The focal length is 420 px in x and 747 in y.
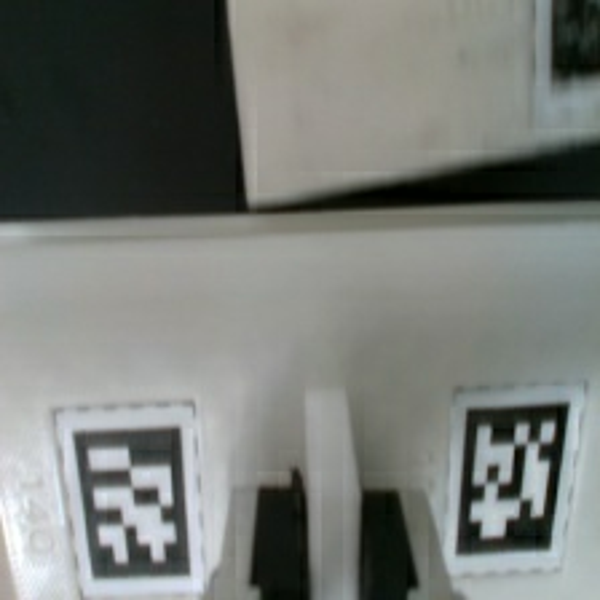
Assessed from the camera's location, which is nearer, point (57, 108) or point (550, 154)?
point (550, 154)

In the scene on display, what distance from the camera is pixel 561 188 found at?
125mm

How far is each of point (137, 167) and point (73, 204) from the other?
0.085 ft

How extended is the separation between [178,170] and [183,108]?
1.2cm

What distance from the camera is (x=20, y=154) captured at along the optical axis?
0.484ft

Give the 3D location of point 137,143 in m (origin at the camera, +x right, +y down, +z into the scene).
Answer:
(-0.055, -0.028, 0.141)

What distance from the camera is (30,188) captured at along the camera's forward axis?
5.87 inches

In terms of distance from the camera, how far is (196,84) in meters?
0.135

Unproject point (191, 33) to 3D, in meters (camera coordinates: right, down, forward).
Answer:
(-0.035, -0.046, 0.133)

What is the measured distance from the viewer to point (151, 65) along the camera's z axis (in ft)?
0.447

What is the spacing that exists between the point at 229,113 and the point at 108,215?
48 millimetres

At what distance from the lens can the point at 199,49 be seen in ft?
0.438

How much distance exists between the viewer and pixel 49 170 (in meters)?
0.147

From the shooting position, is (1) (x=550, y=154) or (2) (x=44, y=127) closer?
(1) (x=550, y=154)

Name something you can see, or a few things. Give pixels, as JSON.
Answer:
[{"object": "flat white plastic panel", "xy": [295, 309]}]

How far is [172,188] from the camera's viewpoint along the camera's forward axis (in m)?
0.142

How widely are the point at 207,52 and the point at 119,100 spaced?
3.2 cm
